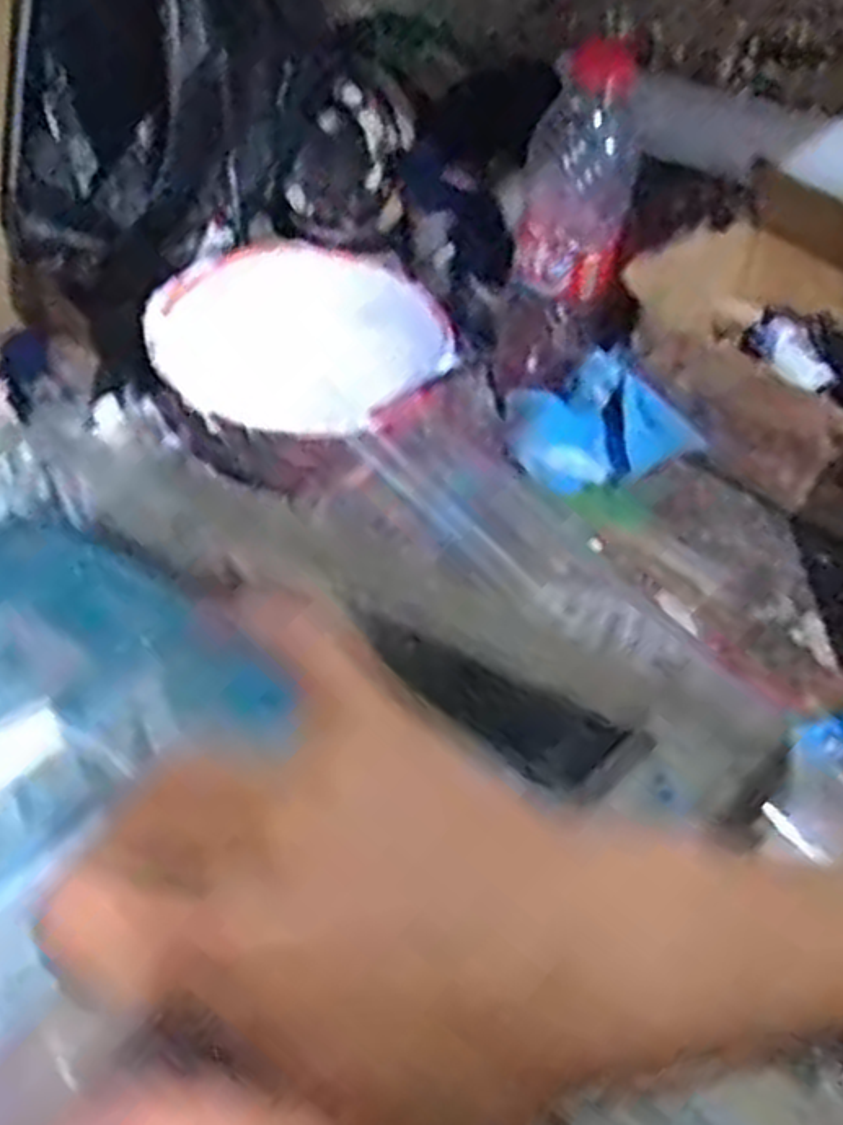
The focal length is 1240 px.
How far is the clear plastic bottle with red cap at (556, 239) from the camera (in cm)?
73.8
